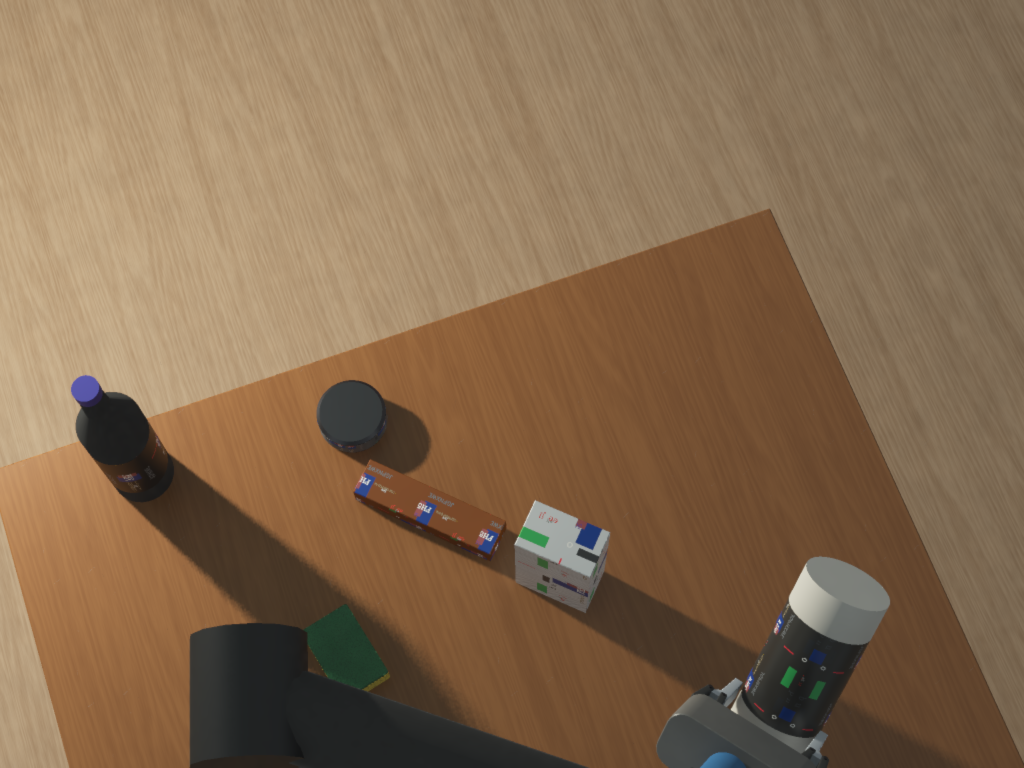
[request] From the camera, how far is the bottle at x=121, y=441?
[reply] 1.96 meters
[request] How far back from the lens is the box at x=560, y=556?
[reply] 1.94 meters
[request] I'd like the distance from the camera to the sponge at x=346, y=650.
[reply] 2.05 meters
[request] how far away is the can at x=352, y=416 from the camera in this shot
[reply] 2.15 meters
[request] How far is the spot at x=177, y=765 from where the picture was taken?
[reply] 2.04 meters
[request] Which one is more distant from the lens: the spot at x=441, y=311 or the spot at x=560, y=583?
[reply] the spot at x=441, y=311
